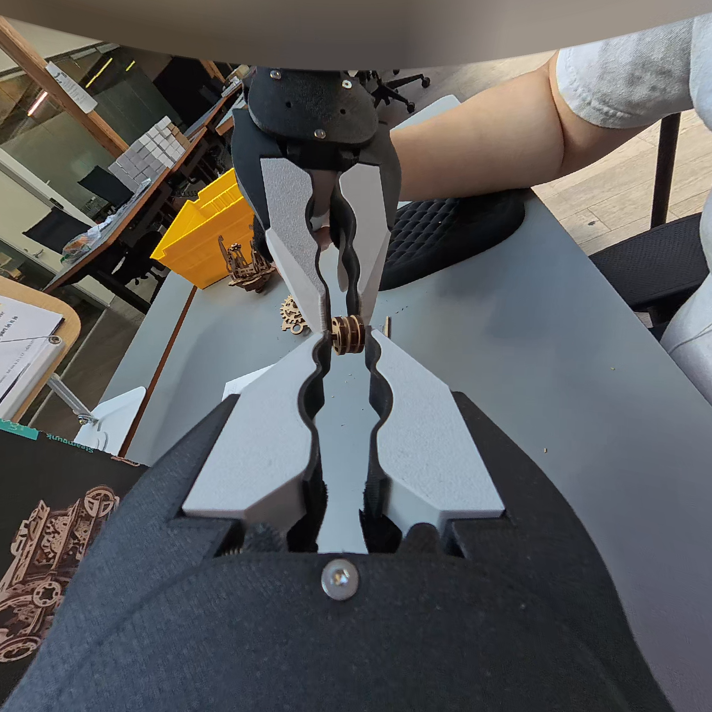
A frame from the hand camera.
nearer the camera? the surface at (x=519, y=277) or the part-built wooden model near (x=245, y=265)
The surface at (x=519, y=277)

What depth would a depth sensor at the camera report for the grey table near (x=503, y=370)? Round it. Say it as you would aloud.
Twenty-four centimetres

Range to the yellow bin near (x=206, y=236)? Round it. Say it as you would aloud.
Fifty-three centimetres

